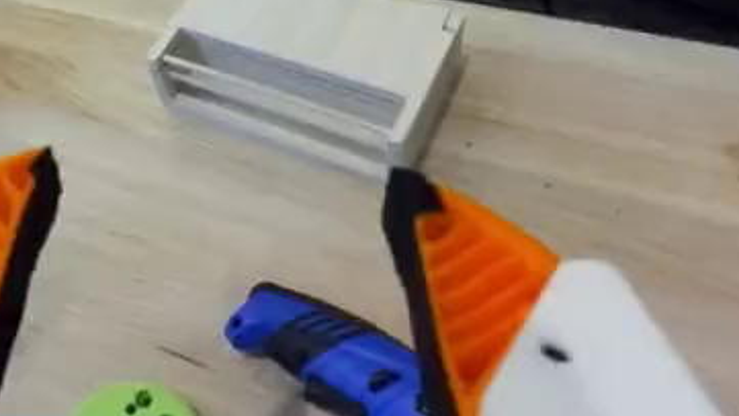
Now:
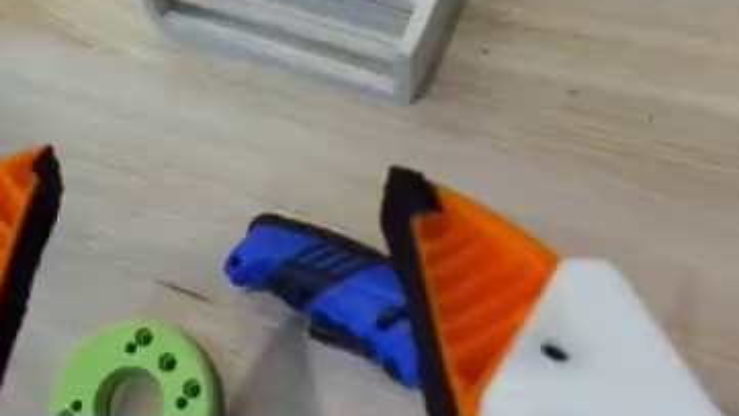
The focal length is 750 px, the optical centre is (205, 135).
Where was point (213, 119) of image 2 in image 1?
[216, 195]
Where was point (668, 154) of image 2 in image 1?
[635, 246]
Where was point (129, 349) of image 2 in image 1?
[129, 410]
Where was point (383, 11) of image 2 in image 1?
[376, 102]
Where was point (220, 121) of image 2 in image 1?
[222, 197]
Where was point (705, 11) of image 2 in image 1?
[667, 118]
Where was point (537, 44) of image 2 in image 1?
[516, 140]
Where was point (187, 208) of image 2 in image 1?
[188, 277]
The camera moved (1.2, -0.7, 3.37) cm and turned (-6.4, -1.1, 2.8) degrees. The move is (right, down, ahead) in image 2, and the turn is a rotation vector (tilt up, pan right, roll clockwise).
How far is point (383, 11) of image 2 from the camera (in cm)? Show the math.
Same point in image 1: (376, 102)
Lens distortion: small
With the camera's turn undone = (376, 102) rotated by (6.4, 1.1, -2.8) degrees = (389, 8)
Parallax in x = 389 - 383 = 6 px, too small to triangulate
Estimated depth ≈ 43.0 cm
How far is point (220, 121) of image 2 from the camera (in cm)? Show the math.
Same point in image 1: (222, 197)
Lens distortion: small
With the camera's turn undone = (222, 197) rotated by (6.4, 1.1, -2.8) degrees = (237, 112)
Parallax in x = 237 - 220 = 17 px
Pixels from centre = 237 - 205 = 32 px
Depth = (focal length * move right - pixels from centre * move ahead) / parallax = (750 * 1.2 - 32 * 3.37) / 17 = (900 - 107.84) / 17 = 792.16 / 17 = 46.6 cm
